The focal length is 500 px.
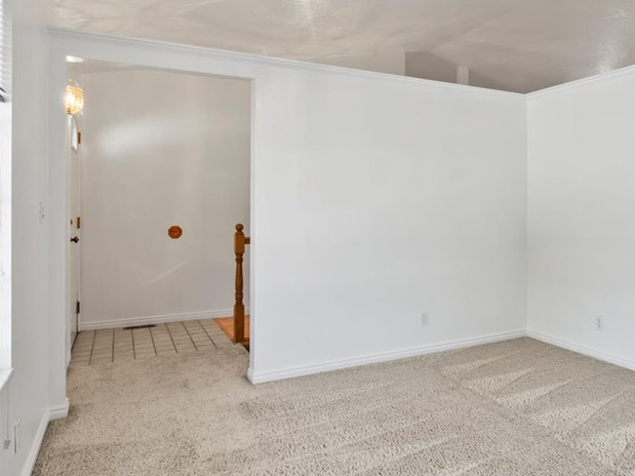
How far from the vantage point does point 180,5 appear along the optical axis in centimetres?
352

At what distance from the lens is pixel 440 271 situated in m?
4.05

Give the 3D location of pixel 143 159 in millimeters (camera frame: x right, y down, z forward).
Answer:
(-1748, -817, 5420)

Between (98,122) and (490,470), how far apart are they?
4.75m

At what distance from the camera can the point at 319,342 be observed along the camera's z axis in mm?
3713

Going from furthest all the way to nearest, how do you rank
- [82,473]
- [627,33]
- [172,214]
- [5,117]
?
[172,214]
[627,33]
[82,473]
[5,117]

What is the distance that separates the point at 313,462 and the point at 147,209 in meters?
3.75

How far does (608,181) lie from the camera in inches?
140

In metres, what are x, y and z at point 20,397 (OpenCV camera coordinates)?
(-1.20, 0.65, 2.27)

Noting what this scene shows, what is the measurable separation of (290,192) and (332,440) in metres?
1.70

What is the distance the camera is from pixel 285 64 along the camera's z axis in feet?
11.5

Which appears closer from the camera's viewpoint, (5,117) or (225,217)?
(5,117)

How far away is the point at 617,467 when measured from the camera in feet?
7.12

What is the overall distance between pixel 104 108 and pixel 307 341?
3.27m

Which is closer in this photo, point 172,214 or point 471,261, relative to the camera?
point 471,261

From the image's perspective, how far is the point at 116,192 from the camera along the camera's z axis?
535 cm

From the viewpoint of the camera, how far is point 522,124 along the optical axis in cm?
428

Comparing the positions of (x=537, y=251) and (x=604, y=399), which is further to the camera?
(x=537, y=251)

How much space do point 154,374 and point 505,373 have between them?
2550 millimetres

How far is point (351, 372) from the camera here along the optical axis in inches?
144

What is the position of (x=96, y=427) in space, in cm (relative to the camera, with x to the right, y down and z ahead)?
(-118, 103, 296)

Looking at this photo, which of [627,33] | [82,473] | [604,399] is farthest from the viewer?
[627,33]

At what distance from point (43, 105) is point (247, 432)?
2055 millimetres
